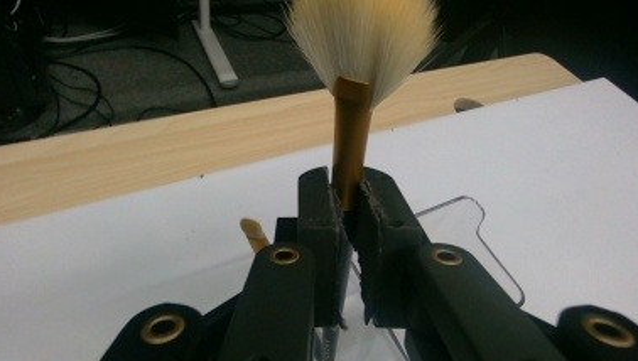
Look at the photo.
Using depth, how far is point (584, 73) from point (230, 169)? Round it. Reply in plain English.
They're about 78 centimetres apart.
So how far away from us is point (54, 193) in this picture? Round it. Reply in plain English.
Close to 29 centimetres.
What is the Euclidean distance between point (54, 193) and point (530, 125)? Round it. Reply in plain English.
The distance is about 49 centimetres.
